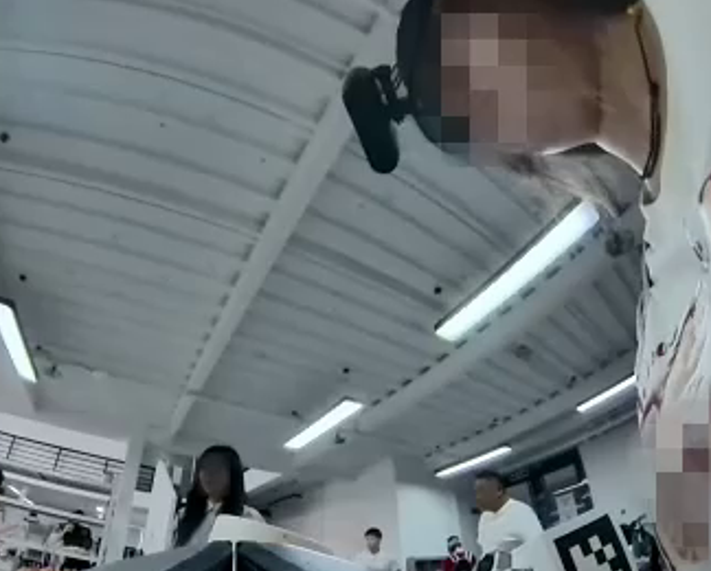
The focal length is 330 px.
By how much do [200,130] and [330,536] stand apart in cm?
584.7

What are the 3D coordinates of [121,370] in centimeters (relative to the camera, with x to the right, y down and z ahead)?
(-235.0, 77.4, 273.2)

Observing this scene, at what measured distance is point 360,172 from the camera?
6.471 ft

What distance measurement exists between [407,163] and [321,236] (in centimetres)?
66.4

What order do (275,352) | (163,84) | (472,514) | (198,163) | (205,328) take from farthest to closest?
1. (472,514)
2. (275,352)
3. (205,328)
4. (198,163)
5. (163,84)

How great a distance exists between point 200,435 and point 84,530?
2.286 meters

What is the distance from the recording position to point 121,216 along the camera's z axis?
69.88 inches

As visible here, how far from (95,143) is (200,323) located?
5.156 ft

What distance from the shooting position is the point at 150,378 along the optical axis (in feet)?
9.503

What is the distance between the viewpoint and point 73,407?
10.018 feet

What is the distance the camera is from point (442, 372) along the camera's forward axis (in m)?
3.281

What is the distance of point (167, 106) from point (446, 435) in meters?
4.972

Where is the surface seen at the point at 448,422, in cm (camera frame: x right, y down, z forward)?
(132.8, 174.1, 435.7)

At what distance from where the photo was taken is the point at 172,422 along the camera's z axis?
343.4cm

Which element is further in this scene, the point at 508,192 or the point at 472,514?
the point at 472,514

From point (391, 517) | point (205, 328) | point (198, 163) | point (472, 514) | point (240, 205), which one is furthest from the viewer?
point (472, 514)

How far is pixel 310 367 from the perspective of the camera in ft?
10.268

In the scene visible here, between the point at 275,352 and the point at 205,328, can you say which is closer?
the point at 205,328

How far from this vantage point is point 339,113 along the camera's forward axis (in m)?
1.594

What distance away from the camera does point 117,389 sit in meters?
2.926

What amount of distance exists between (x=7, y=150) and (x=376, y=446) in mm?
5193

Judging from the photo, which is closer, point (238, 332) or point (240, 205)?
point (240, 205)

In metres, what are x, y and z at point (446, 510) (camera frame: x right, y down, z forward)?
(1.743, 3.484, 4.827)
